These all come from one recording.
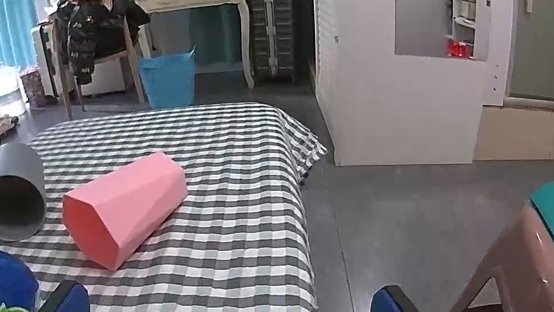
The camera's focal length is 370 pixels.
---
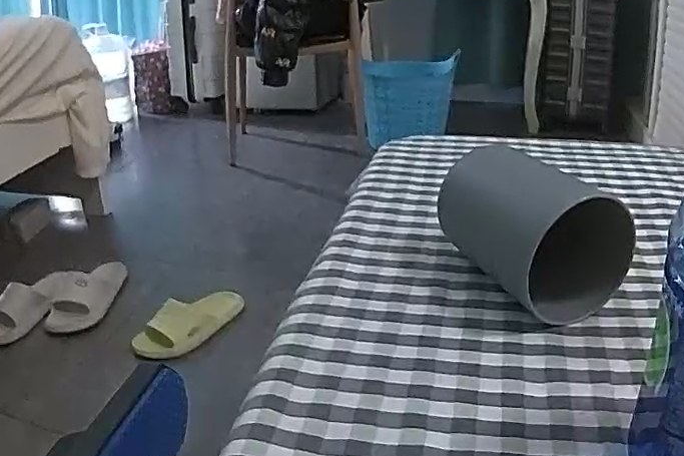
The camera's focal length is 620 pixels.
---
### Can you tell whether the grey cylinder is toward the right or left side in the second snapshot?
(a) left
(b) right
b

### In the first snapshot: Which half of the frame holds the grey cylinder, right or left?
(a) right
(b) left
b

